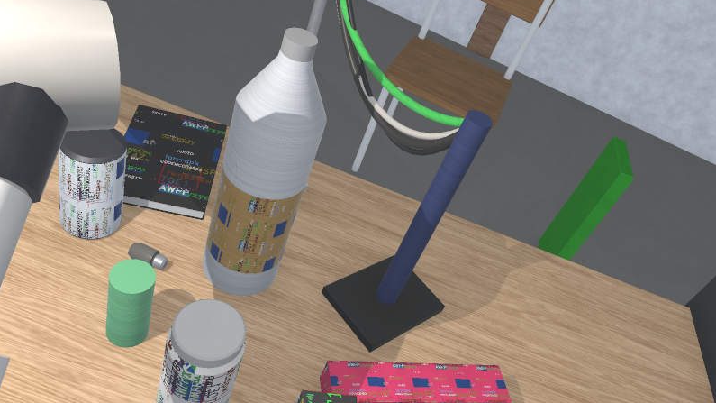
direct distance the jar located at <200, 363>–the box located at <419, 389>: 25 centimetres.
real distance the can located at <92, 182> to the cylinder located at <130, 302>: 15 centimetres.
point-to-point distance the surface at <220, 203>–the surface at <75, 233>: 18 centimetres.
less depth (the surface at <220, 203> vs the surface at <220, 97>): The surface at <220, 203>.
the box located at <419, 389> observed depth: 65 centimetres.
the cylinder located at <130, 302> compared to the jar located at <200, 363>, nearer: The jar.
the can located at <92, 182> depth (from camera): 64 centimetres.
